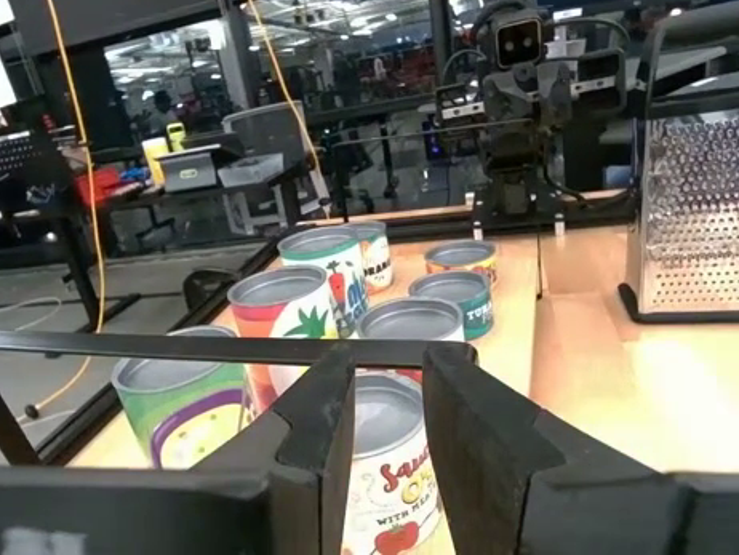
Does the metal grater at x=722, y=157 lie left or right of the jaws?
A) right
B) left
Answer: A
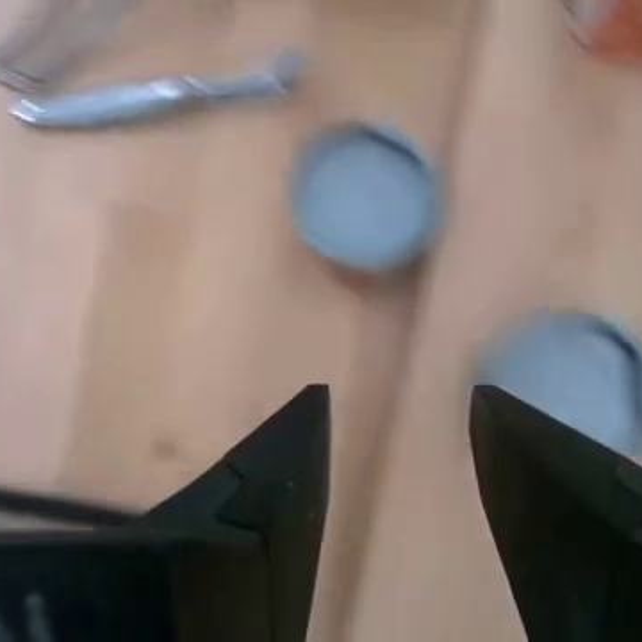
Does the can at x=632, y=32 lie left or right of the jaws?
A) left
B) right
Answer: B
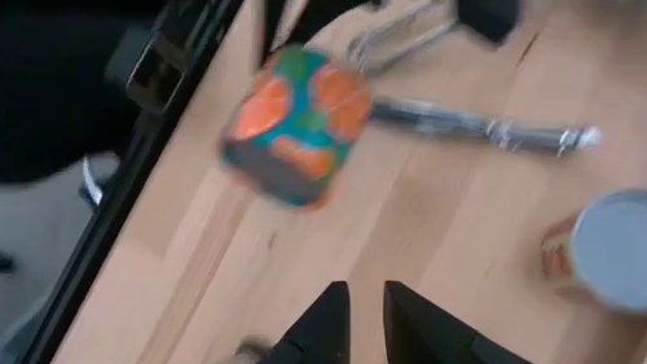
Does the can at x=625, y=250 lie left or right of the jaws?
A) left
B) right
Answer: B
